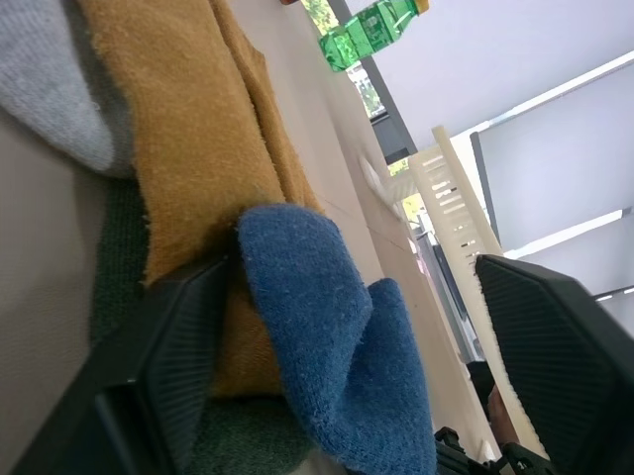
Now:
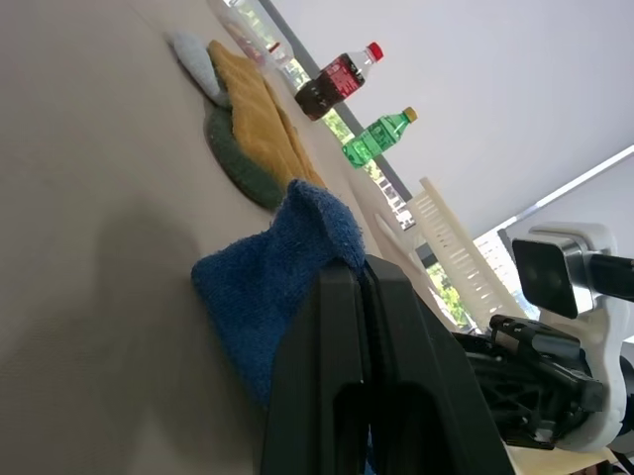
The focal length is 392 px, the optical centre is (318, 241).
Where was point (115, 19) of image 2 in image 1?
out of view
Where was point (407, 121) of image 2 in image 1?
[414, 11]
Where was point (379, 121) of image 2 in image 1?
[376, 7]
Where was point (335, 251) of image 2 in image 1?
on the gripper
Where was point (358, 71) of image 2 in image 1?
out of view
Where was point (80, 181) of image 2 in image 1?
out of view
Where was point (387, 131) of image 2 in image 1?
[385, 24]
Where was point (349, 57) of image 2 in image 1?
out of view
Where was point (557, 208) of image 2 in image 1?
[536, 116]
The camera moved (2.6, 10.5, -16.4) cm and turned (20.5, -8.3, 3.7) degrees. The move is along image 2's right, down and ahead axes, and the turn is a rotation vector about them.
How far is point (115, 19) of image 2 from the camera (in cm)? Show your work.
Match in image 1: out of view, so can't triangulate
Depth ≈ 21.1 cm
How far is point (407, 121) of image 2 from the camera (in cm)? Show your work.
Match in image 1: (414, 11)
Lens distortion: small
With the camera's turn undone = (414, 11) rotated by (-20.5, 8.3, -3.7) degrees = (451, 161)
Disparity in x = 451 - 407 = 44 px
Pixels from centre = 451 - 318 = 133 px
Depth = (focal length × move right - pixels from centre × move ahead) / disparity = (392 × 2.6 - 133 × (-16.4)) / 44 = (1019.2 - (-2181.2)) / 44 = 3200.4 / 44 = 72.7 cm
